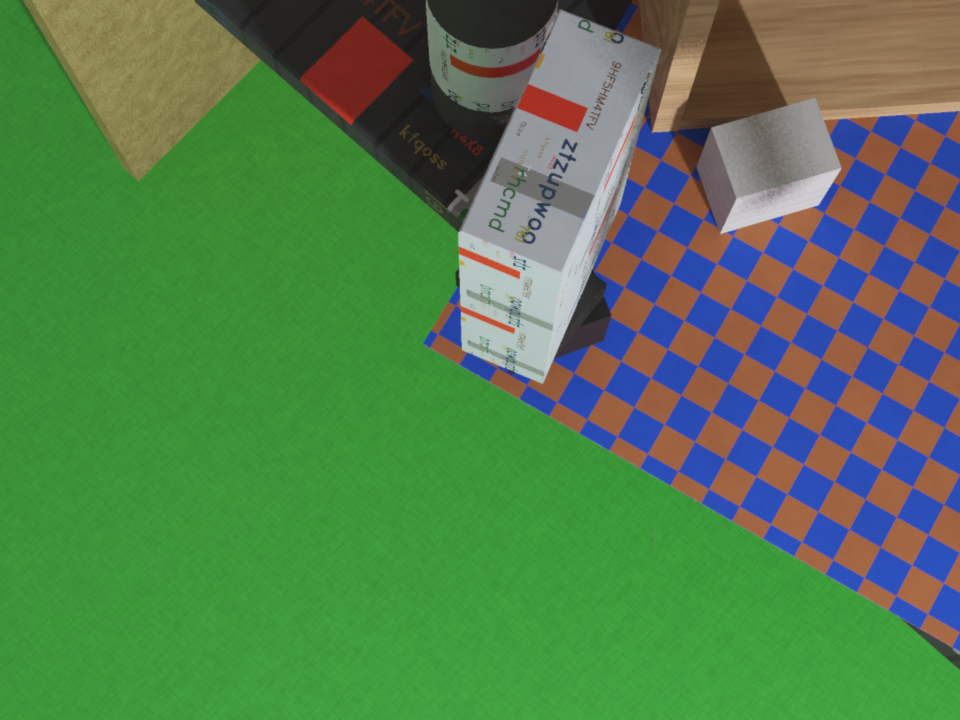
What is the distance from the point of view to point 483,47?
0.74 meters

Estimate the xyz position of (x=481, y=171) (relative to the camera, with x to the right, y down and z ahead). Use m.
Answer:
(0.001, -0.096, 0.849)

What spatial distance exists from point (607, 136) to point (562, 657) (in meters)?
0.99

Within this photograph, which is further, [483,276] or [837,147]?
[837,147]

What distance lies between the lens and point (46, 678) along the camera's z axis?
4.939 ft

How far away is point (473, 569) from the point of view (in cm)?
152.9

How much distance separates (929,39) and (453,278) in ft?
2.59

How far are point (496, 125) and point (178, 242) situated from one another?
2.703ft

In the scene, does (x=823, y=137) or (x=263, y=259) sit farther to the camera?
(x=263, y=259)

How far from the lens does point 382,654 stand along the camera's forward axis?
59.50 inches

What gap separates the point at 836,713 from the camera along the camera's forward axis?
59.08 inches

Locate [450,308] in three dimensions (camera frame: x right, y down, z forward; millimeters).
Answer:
(-15, -26, 830)

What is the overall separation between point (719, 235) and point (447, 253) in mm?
775

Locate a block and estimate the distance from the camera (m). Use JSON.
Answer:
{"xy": [767, 165], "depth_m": 0.790}

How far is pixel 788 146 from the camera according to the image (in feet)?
2.60

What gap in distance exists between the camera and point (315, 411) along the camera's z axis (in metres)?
1.56

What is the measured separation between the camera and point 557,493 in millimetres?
1545
